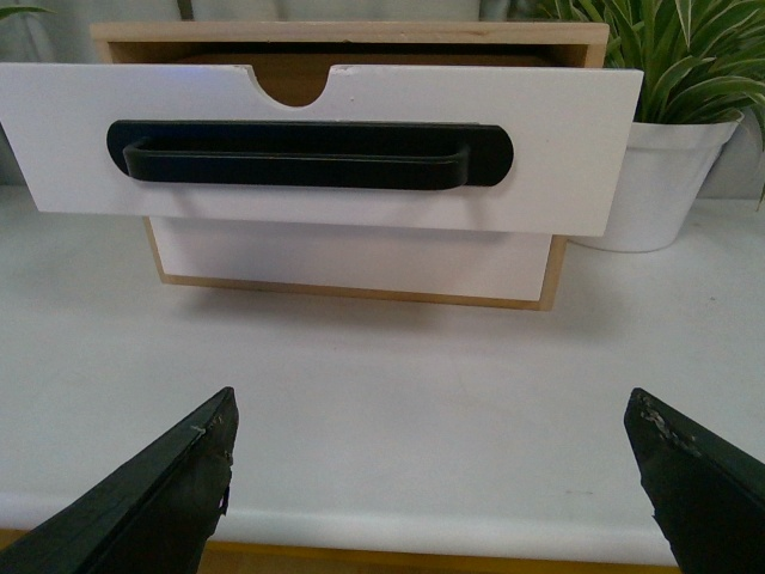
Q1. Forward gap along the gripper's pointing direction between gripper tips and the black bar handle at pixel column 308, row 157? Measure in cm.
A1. Around 14.8 cm.

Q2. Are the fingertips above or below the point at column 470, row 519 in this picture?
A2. Above.

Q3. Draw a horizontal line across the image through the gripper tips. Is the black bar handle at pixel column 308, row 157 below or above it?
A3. Above.

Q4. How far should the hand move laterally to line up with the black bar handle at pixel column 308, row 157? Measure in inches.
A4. 1.7 in to the left.

